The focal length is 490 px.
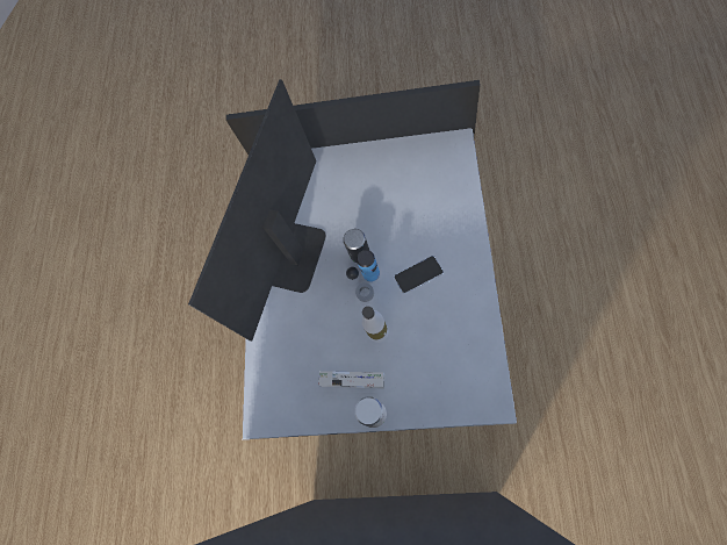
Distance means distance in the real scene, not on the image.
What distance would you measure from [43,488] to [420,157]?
2313 mm

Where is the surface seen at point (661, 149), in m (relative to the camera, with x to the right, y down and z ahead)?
(1.494, -0.618, 2.479)

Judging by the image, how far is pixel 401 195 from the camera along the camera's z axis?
160.2cm

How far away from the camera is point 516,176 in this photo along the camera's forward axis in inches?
100.08

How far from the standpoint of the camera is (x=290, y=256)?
58.51 inches

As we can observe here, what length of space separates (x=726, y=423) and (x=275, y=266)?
194.7cm

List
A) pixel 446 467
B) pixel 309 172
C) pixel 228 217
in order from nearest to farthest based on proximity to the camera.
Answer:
pixel 228 217, pixel 309 172, pixel 446 467

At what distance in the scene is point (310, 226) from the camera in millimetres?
1611

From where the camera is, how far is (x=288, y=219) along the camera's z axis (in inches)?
57.85

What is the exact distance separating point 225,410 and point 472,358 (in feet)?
4.62

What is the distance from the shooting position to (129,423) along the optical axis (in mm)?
2388

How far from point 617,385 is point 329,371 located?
1418 mm

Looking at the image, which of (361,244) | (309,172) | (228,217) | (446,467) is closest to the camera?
(228,217)

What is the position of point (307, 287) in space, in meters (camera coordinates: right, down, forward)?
(-0.175, 0.046, 1.529)

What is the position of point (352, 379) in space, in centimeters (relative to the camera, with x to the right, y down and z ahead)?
(-3.1, 29.9, 138.4)

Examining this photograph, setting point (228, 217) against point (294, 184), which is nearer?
point (228, 217)

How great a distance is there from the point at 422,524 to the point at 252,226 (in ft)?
2.81

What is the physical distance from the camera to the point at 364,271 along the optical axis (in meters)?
1.43

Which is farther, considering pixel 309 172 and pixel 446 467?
pixel 446 467

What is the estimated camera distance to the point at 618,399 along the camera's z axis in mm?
2118

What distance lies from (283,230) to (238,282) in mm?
219

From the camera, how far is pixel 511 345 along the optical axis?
7.405 ft
